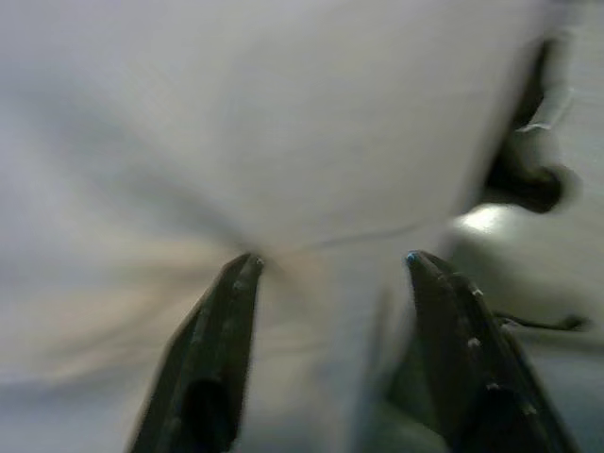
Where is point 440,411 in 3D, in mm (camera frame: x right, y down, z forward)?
(28, 38, 80)

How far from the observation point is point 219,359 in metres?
0.07

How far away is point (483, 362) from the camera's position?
0.07m

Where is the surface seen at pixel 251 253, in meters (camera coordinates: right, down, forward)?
(-0.015, 0.008, 0.113)

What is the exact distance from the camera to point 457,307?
8.1 centimetres

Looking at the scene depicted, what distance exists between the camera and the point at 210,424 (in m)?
0.07

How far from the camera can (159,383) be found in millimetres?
67

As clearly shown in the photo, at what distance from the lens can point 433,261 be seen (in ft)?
0.33

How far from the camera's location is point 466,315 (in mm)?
79

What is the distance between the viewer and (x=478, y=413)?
0.07 metres

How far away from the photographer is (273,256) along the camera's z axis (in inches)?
4.58

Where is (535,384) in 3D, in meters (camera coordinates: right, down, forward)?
(0.041, 0.028, 0.067)

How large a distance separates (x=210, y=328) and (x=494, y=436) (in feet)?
0.18
